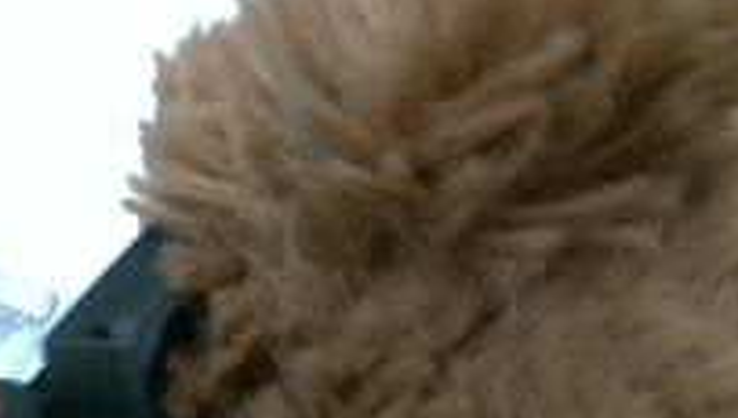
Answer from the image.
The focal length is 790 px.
the spot at pixel <103, 179> vs the spot at pixel <710, 190> closest - the spot at pixel <710, 190>
the spot at pixel <45, 56> vs the spot at pixel <365, 59> closest - the spot at pixel <365, 59>
the spot at pixel <329, 267> vs the spot at pixel <70, 238> closest - the spot at pixel <329, 267>
the spot at pixel <485, 114> camera range - 6.9 cm
distance between the spot at pixel <365, 59> and the spot at pixel <329, 267> - 2.0 cm
dist the spot at pixel <45, 56> to the spot at pixel <103, 179> - 8.9 cm
